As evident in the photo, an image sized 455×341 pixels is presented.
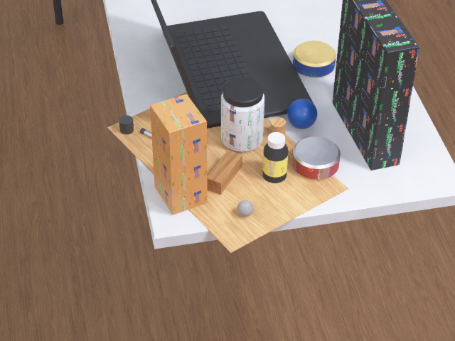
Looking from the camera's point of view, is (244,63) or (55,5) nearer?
(244,63)

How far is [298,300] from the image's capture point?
110.48 inches

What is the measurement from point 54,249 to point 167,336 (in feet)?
1.49

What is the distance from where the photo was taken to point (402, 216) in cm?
304.2

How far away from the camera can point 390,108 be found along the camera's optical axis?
1761mm

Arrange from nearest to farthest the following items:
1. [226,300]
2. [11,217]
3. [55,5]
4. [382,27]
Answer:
1. [382,27]
2. [226,300]
3. [11,217]
4. [55,5]

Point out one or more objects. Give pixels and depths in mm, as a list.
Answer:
- cap [126,124]: 1903 mm
- laptop [232,57]: 2074 mm

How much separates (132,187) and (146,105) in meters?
1.16

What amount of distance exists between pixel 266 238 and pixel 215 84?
1037 mm

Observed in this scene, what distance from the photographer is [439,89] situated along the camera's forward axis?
3.48 meters

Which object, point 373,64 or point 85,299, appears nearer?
point 373,64

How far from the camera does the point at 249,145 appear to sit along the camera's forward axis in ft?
6.14

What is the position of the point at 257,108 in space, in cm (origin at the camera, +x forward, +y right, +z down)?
(182.1, 5.2, -11.0)

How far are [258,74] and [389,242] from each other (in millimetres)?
1090

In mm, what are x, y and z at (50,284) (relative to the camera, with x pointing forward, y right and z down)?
(2842, -487, 315)

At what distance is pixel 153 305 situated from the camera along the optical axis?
2.79 m

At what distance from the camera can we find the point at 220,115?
1.94 meters

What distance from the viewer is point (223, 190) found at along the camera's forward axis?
1.81 m
